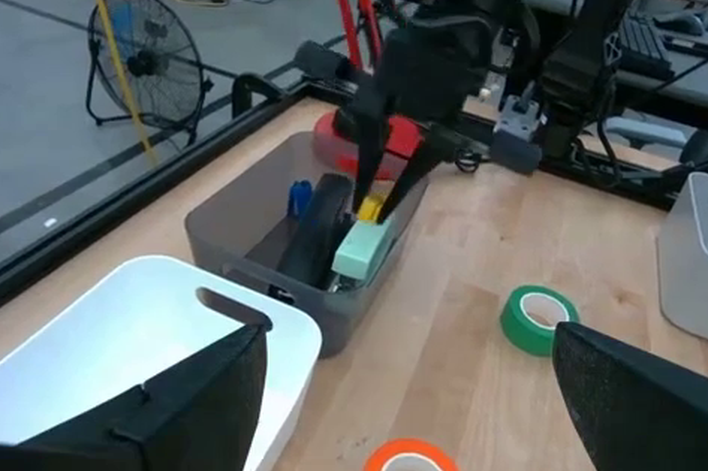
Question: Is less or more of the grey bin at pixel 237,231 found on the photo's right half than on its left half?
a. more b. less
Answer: b

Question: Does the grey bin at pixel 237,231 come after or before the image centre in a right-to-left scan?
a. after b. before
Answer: a

